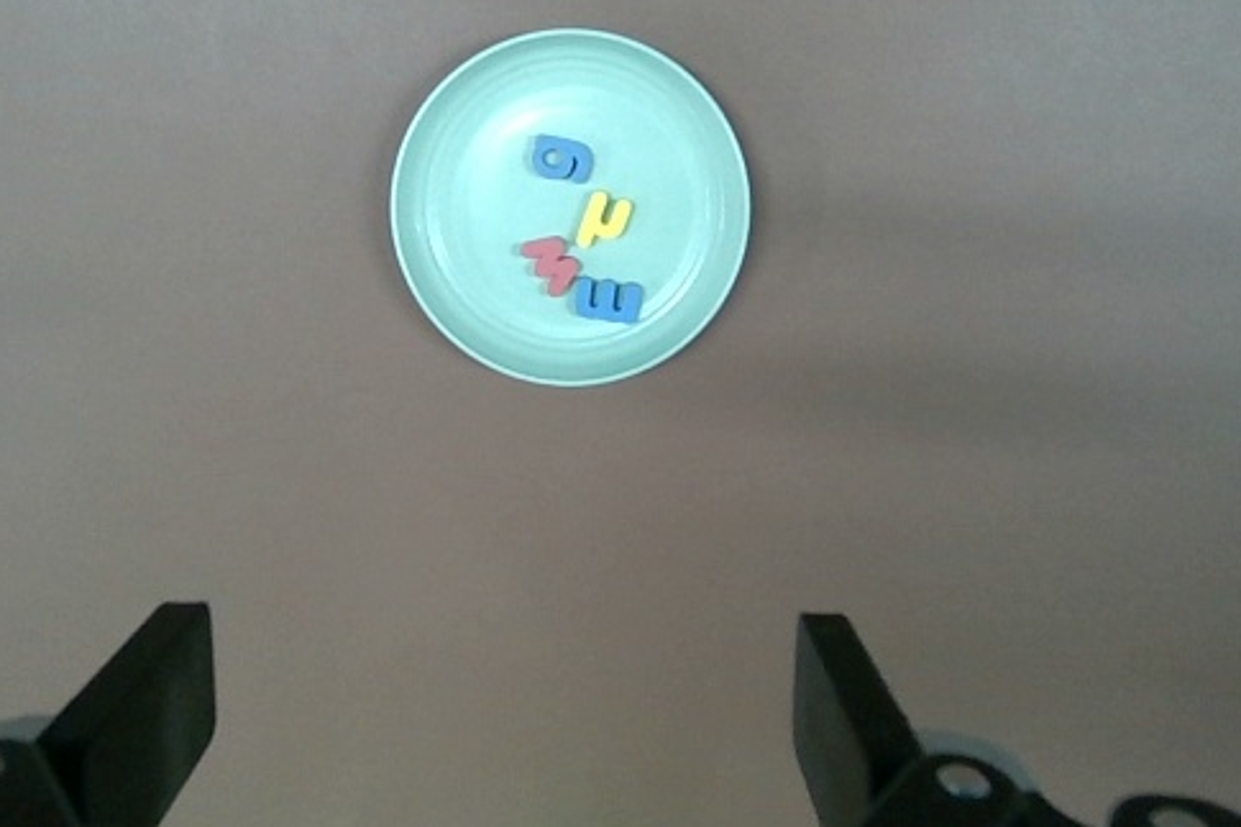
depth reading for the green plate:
563 millimetres
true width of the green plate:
199 millimetres
